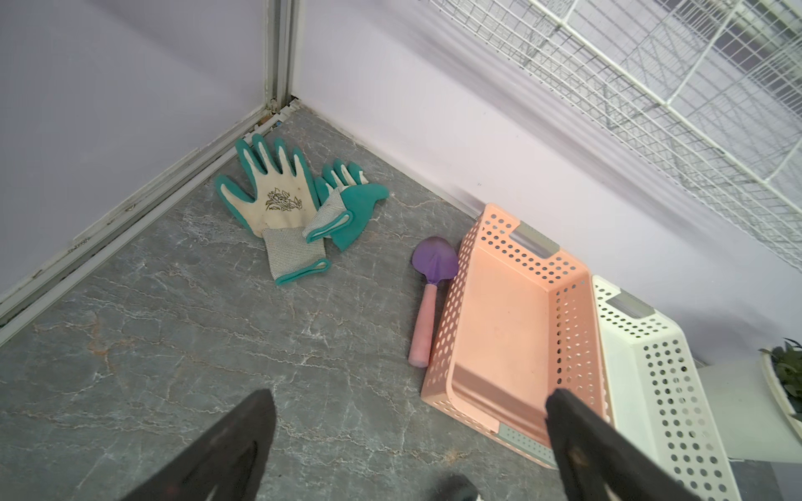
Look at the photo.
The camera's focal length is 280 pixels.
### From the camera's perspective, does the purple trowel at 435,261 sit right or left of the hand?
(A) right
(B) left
A

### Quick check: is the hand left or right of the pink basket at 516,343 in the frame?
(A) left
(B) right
A

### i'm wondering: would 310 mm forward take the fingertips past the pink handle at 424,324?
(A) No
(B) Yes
B

